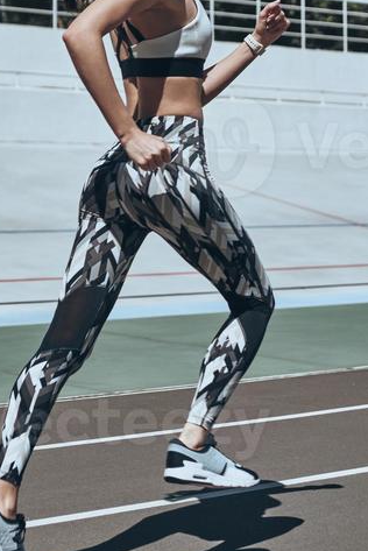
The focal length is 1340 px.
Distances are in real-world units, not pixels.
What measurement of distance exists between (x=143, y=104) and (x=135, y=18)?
0.30 metres

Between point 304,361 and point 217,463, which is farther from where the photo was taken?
point 304,361

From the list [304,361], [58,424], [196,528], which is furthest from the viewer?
[304,361]

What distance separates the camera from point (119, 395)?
8007mm

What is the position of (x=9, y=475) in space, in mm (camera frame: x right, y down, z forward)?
(-532, 610, 4123)

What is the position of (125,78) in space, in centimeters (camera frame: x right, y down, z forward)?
(-20, -67, 453)

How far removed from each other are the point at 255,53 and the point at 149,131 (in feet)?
2.65

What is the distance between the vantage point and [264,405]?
7699 mm

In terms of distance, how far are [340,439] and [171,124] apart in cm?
277

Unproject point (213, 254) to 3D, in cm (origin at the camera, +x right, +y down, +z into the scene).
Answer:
(10, -7, 450)

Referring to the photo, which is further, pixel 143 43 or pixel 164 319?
pixel 164 319

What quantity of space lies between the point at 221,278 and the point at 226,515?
111 centimetres

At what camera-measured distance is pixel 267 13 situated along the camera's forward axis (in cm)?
488

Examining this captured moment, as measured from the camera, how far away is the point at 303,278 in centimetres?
1350

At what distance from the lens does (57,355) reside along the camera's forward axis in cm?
424

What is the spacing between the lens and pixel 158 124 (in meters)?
4.45

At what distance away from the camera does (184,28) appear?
4413 mm

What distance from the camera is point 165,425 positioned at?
7120 millimetres

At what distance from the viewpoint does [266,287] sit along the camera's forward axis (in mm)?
4702

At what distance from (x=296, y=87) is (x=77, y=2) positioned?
73.0 ft

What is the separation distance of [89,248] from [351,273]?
32.6 feet

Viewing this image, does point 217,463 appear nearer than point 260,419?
Yes

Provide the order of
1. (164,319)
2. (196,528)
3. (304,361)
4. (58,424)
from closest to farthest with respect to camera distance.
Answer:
(196,528) → (58,424) → (304,361) → (164,319)
